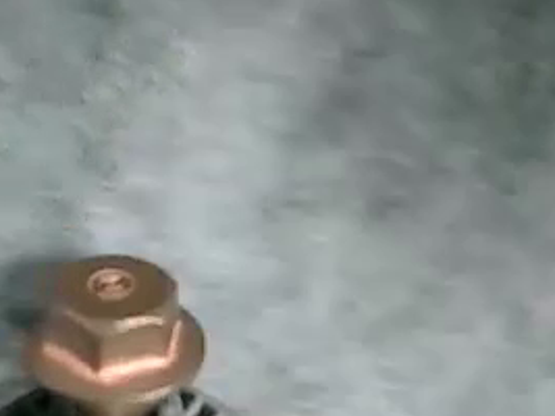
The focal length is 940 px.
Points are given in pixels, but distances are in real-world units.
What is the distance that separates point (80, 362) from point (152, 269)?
0.01 meters

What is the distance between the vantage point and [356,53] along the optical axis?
136mm

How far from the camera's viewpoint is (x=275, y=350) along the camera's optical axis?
0.15m

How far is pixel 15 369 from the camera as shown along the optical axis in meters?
0.14

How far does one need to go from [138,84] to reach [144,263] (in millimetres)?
29

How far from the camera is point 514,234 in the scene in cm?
15.4

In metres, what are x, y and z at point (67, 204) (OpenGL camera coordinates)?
(-0.031, 0.001, -0.136)

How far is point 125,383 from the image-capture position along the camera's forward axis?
0.355 ft

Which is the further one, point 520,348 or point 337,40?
point 520,348

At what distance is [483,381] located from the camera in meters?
0.17

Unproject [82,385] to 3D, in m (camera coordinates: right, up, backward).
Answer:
(-0.023, -0.021, -0.108)

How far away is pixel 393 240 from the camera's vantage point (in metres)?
0.15

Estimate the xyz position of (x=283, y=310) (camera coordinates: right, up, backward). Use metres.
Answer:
(0.001, -0.016, -0.151)

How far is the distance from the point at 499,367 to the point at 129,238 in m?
0.07

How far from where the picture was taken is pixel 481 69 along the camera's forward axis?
0.14m

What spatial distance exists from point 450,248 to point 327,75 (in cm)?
3.6

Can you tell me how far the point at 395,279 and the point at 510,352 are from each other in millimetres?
26

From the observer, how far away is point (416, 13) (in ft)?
0.44

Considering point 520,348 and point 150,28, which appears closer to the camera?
point 150,28

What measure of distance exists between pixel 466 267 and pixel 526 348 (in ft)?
0.07
